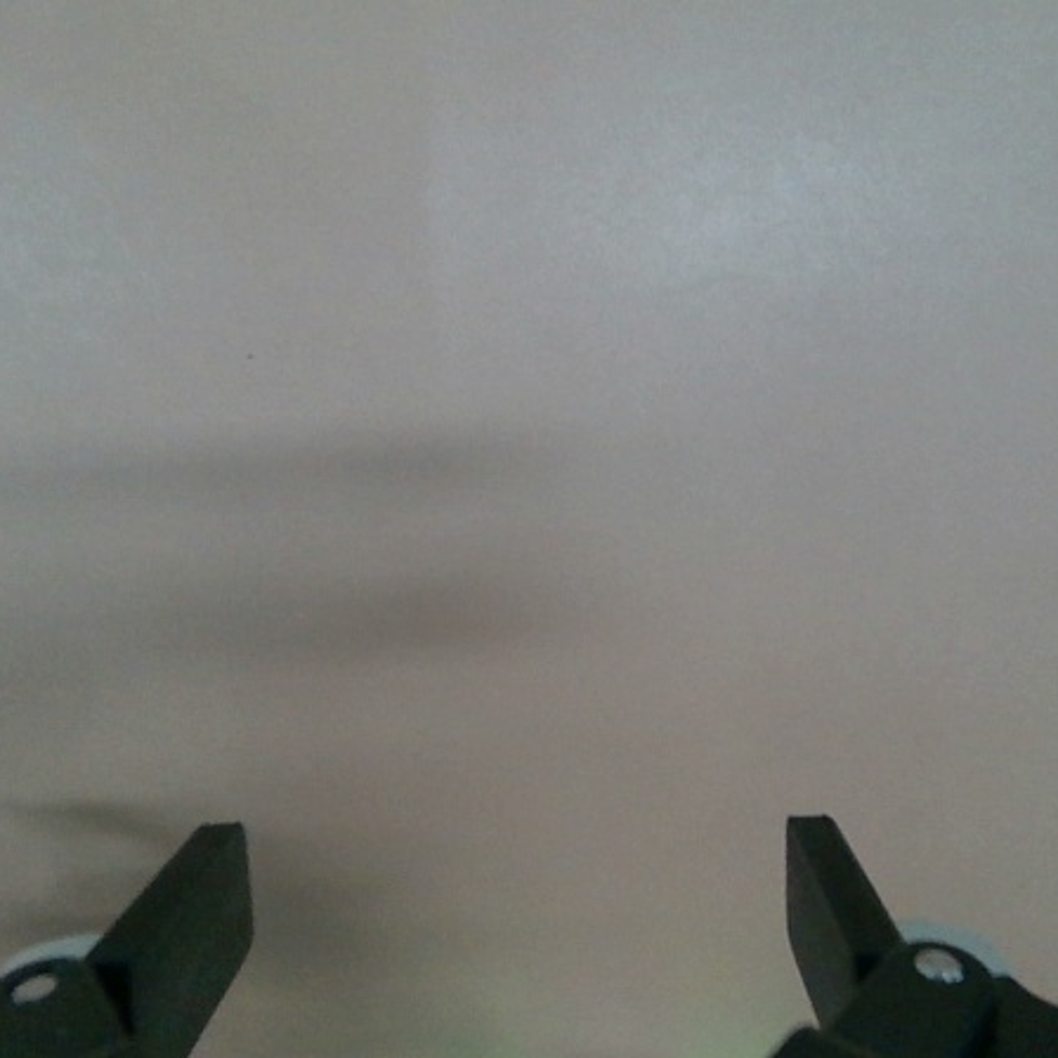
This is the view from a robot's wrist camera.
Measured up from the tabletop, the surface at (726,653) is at 0.0 centimeters.
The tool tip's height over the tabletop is 39.8 centimeters.
